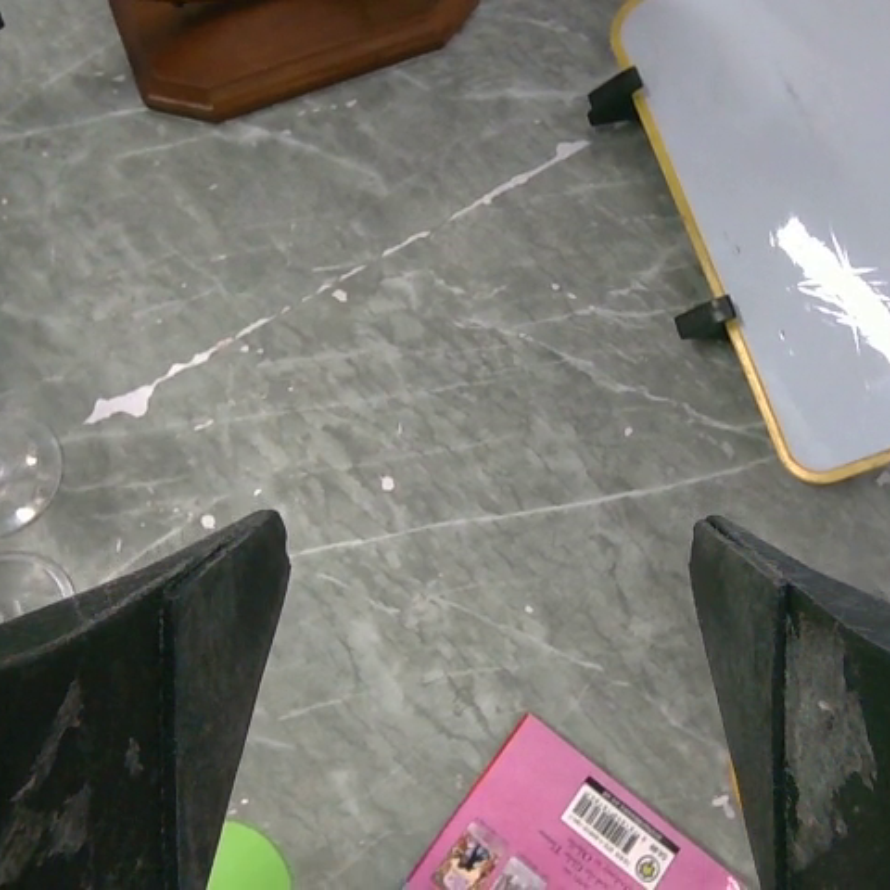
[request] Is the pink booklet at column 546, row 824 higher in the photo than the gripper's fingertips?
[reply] No.
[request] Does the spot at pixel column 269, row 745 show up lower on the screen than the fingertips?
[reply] Yes.
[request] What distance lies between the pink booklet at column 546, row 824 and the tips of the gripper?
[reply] 24.9 cm.
